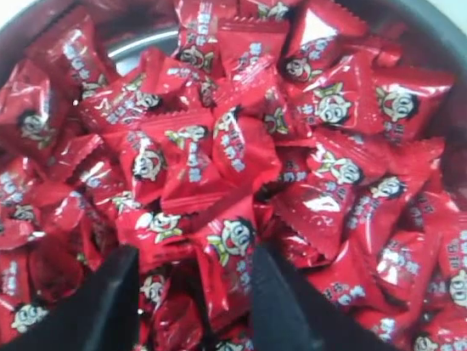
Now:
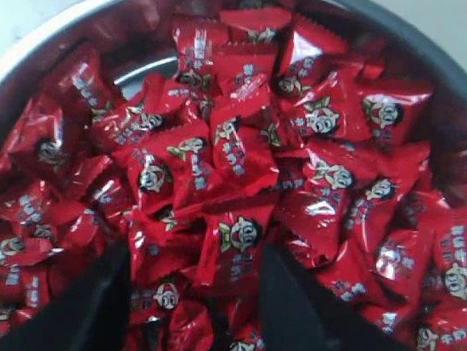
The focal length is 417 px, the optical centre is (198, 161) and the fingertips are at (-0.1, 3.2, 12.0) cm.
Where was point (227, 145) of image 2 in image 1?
[226, 138]
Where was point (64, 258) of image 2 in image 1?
[47, 244]
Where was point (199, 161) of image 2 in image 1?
[197, 151]
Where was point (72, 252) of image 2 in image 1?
[55, 238]
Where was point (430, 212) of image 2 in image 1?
[438, 215]
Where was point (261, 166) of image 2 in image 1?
[261, 159]
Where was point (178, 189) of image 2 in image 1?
[171, 179]
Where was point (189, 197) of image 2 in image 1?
[181, 189]
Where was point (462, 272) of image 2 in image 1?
out of view
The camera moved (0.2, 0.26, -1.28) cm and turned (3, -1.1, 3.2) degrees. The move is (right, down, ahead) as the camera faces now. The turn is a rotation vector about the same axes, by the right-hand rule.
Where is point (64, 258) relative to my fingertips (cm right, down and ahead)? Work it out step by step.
Match in image 1: (47, 244)
Lens distortion: small
Without the rotation = (47, 244) rotated by (-3, 1.1, -3.2) degrees = (60, 274)
Shift in y = 274 - 258 = 16 px
Pixels from centre = 274 - 161 = 113 px
Depth = (focal length * move down - pixels from centre * move ahead) / shift = (417 * 0.26 - 113 * (-1.28)) / 16 = (108.42 - (-144.64)) / 16 = 253.06 / 16 = 15.8 cm
Right of the camera = (x - centre x) * depth / focal length = (64 - 198) * 15.8 / 417 = -5.1 cm
Down from the camera = (y - centre y) * depth / focal length = (258 - 161) * 15.8 / 417 = 3.7 cm
Offset = (right, down, depth) - fingertips = (-5.1, 3.7, 15.8) - (-0.1, 3.2, 12.0) = (-5.0, 0.5, 3.8) cm
Between the fingers? no
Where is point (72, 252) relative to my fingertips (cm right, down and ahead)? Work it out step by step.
Match in image 1: (55, 238)
Lens distortion: small
Without the rotation = (55, 238) rotated by (-3, 1.1, -3.2) degrees = (67, 268)
Shift in y = 268 - 252 = 16 px
Pixels from centre = 268 - 161 = 107 px
Depth = (focal length * move down - pixels from centre * move ahead) / shift = (417 * 0.26 - 107 * (-1.28)) / 16 = (108.42 - (-136.96)) / 16 = 245.38 / 16 = 15.3 cm
Right of the camera = (x - centre x) * depth / focal length = (72 - 198) * 15.3 / 417 = -4.6 cm
Down from the camera = (y - centre y) * depth / focal length = (252 - 161) * 15.3 / 417 = 3.3 cm
Offset = (right, down, depth) - fingertips = (-4.6, 3.3, 15.3) - (-0.1, 3.2, 12.0) = (-4.5, 0.1, 3.3) cm
Between the fingers? no
